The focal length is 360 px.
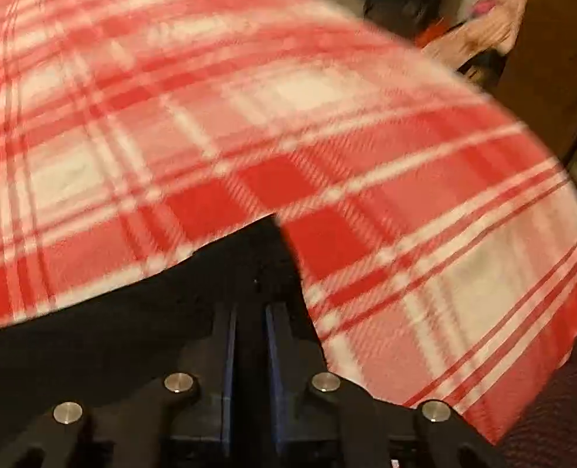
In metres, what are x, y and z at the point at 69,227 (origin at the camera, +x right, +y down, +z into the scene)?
(-0.117, -0.002, 0.168)

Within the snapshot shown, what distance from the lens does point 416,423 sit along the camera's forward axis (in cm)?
6.6

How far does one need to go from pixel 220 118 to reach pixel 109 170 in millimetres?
79

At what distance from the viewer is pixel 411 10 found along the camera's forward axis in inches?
57.60

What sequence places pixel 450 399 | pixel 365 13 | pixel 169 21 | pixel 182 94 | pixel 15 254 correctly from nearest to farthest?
1. pixel 450 399
2. pixel 15 254
3. pixel 182 94
4. pixel 169 21
5. pixel 365 13

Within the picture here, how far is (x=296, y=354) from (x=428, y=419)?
0.132 ft

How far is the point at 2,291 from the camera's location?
0.142 metres

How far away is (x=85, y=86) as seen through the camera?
254 mm

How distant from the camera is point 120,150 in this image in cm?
20.4

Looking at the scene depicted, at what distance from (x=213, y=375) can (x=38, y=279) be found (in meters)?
0.126

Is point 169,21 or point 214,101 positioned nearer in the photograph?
point 214,101

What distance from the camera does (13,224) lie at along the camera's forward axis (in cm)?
16.8

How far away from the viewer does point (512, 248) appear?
0.590 ft

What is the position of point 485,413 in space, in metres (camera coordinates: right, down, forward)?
(0.092, 0.082, 0.132)

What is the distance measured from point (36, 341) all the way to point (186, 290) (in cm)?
7.7

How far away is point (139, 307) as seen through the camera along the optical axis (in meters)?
0.147

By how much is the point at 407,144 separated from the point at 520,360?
146 millimetres

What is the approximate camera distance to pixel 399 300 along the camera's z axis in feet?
0.516

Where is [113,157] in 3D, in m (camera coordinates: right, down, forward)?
(-0.107, -0.047, 0.200)

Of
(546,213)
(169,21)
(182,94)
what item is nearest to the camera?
(546,213)

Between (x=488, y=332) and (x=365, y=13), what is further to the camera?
(x=365, y=13)

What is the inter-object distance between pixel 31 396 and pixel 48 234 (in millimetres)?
89

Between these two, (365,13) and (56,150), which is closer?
(56,150)
